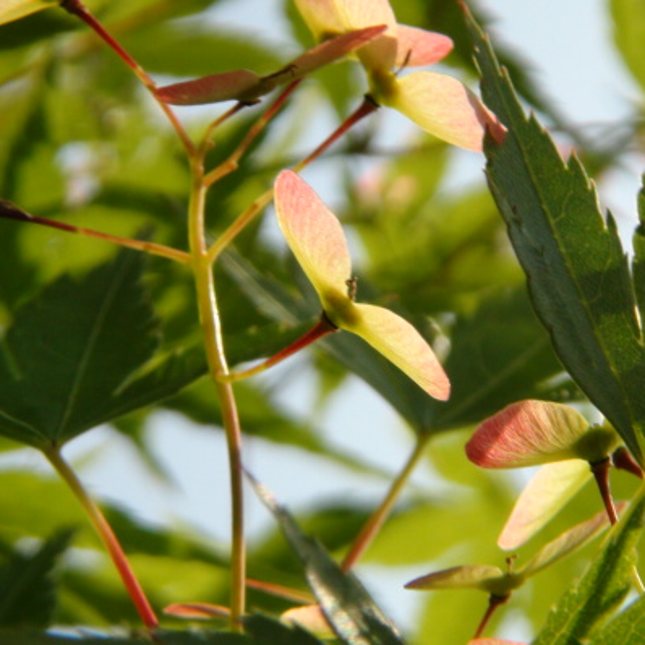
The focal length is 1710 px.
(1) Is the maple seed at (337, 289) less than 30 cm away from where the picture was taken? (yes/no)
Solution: yes
